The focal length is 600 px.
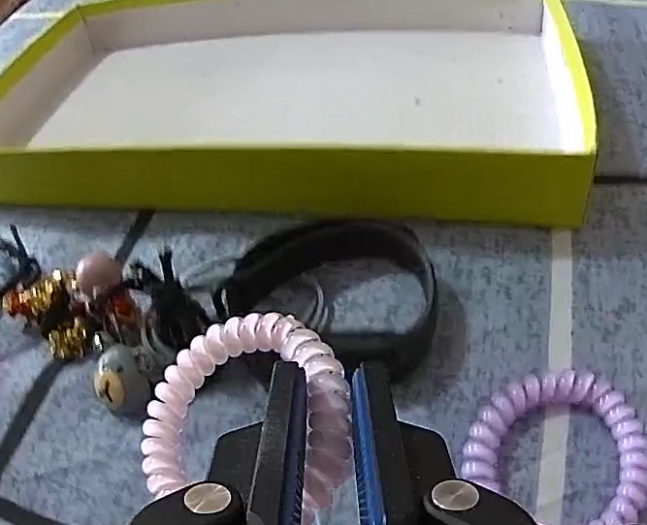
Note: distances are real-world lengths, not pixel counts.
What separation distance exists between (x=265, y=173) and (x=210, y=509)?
0.464 feet

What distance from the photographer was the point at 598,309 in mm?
170

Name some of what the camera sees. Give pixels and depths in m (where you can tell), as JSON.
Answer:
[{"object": "black band", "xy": [405, 280]}, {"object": "yellow-green open box", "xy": [270, 178], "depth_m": 0.200}, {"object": "purple coil tie", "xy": [561, 445]}, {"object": "pale pink coil hair tie", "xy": [221, 357]}]

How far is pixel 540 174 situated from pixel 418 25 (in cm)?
15.3

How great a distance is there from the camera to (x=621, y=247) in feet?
0.603

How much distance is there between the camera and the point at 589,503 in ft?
0.435

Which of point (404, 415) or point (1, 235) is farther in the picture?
point (1, 235)

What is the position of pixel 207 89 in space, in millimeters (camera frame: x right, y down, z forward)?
(-57, -85, 282)

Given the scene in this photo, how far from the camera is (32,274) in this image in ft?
0.666

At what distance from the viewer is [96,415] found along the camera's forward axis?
0.558ft

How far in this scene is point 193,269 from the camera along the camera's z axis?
203mm

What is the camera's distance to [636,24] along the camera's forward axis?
0.919ft

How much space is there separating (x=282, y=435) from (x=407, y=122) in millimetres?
178

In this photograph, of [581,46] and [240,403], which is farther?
[581,46]

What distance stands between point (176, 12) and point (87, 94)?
0.071m

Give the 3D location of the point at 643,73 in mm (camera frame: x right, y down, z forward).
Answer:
(156, -90, 250)

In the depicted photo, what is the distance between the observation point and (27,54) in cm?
28.9

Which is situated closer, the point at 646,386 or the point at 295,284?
the point at 646,386
